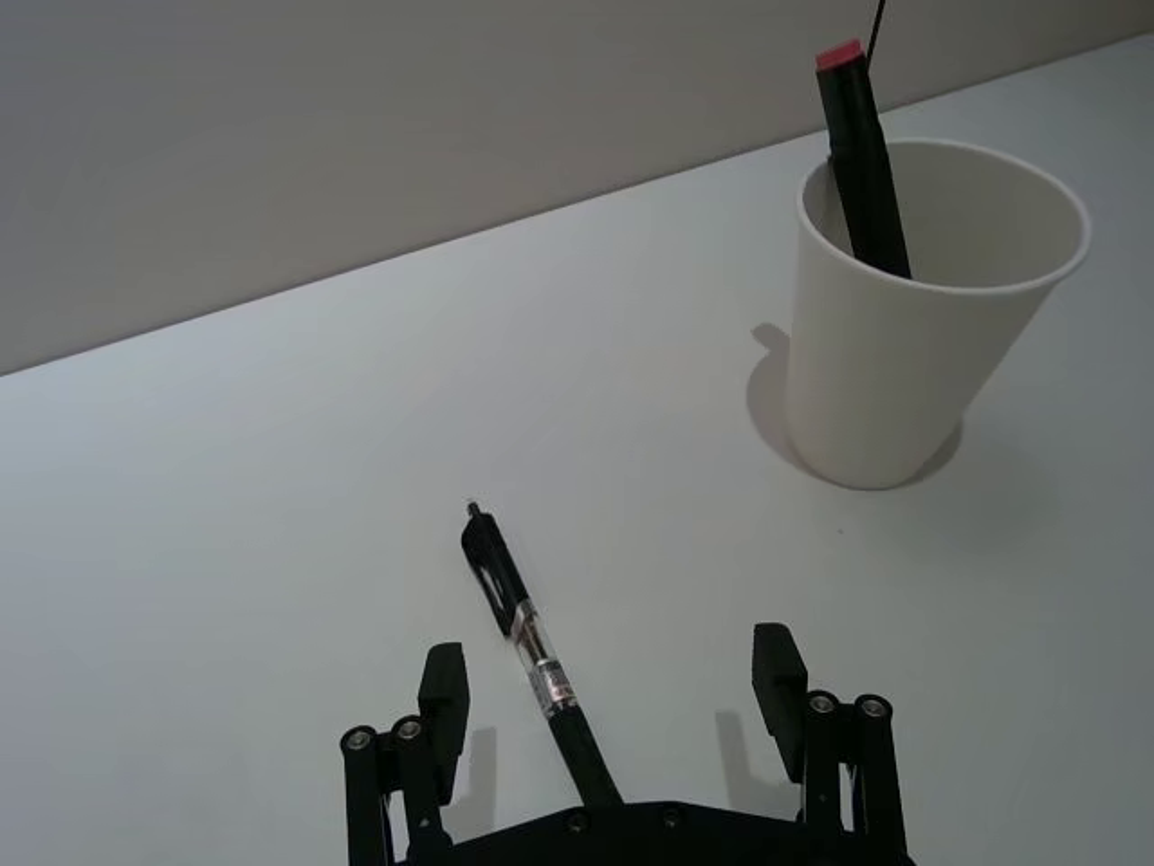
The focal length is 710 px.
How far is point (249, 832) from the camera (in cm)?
22.0
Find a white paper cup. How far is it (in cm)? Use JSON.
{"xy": [891, 356], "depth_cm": 22.5}
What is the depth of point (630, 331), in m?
0.358
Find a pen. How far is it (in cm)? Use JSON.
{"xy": [859, 154], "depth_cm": 23.2}
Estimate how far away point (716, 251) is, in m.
0.400
